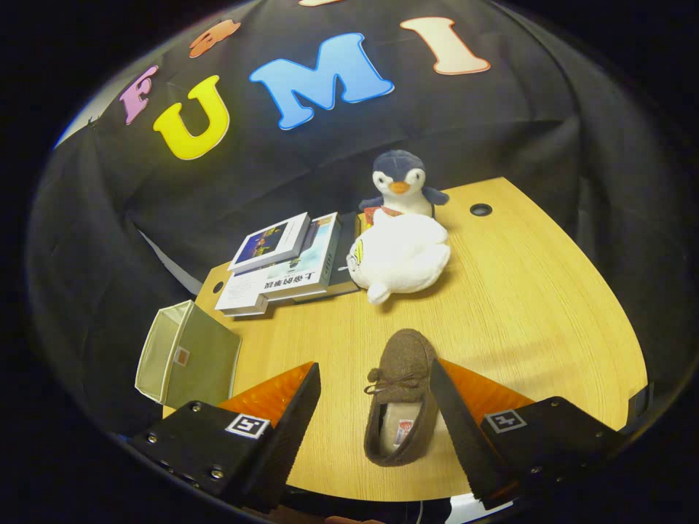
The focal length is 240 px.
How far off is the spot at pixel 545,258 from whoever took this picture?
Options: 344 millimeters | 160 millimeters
344 millimeters
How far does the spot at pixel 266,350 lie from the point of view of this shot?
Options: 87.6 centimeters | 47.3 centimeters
47.3 centimeters
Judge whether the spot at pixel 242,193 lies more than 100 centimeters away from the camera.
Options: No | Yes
No
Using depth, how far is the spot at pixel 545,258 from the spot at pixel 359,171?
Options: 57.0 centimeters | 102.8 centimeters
57.0 centimeters
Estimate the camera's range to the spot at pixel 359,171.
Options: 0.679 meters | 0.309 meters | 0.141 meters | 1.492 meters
0.679 meters
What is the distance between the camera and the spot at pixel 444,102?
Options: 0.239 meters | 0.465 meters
0.465 meters
